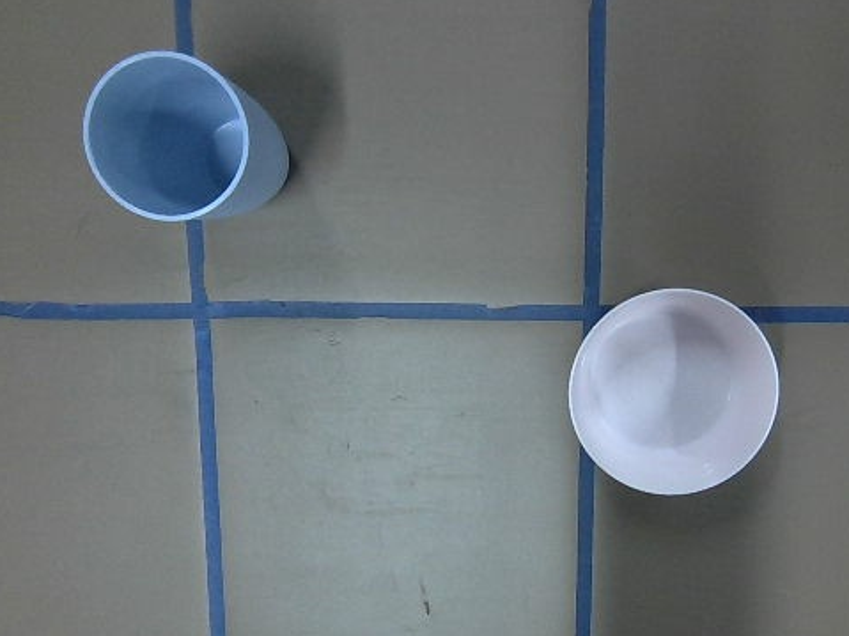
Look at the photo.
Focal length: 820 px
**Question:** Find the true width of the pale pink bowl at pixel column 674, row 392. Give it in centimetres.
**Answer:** 11.9 centimetres

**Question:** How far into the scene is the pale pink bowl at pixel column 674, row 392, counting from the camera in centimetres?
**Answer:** 50.3 centimetres

